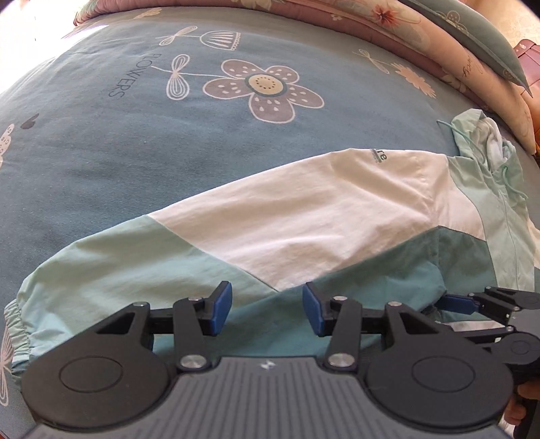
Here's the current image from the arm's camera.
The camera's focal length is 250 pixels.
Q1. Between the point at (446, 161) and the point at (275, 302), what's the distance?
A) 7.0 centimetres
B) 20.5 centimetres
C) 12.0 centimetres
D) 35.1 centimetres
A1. D

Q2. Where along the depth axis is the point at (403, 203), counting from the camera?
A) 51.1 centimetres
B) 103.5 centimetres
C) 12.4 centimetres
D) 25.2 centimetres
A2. D

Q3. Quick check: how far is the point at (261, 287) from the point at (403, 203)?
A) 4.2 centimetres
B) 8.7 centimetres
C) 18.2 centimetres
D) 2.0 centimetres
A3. C

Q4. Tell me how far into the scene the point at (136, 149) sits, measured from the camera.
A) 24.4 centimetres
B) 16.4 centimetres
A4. A

